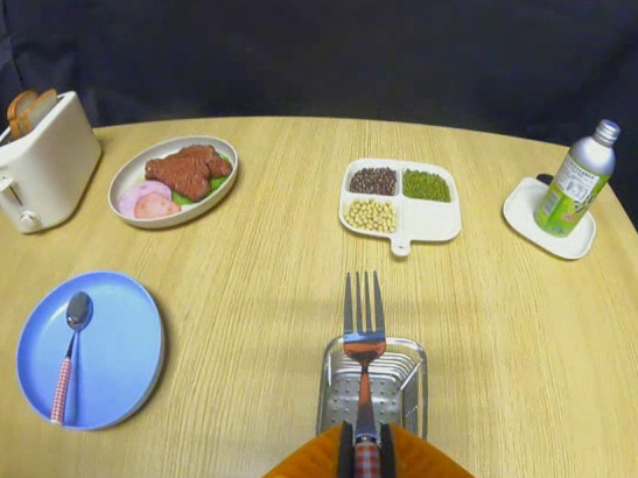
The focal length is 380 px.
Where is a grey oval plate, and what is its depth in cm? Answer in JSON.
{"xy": [131, 188], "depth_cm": 48.3}
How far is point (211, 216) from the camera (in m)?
0.480
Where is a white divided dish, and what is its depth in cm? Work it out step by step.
Pixel: (434, 224)
Opposite edges: (339, 201), (459, 216)
Size in pixels = sqrt((459 - 339)^2 + (216 - 201)^2) = 121 px
True size: about 15.7 cm
Depth = focal length * true size / size in pixels = 380 * 15.7 / 121 = 49.3 cm
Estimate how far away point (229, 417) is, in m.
0.317
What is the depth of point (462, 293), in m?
0.414
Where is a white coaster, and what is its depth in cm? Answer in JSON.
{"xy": [572, 244], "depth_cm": 46.3}
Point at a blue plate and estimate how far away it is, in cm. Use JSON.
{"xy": [125, 351], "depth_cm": 34.2}
